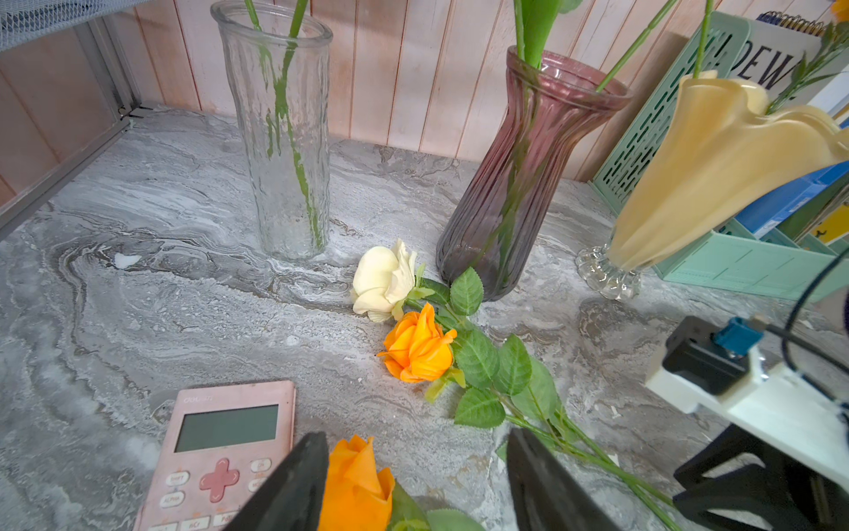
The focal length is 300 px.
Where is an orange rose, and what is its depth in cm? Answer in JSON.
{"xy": [420, 356], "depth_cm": 22.5}
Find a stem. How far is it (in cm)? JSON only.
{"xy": [705, 28], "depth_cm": 26.0}
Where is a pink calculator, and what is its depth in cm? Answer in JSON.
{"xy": [228, 436], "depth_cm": 20.1}
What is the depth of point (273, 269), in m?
0.31
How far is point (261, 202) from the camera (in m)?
0.28
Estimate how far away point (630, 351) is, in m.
0.34
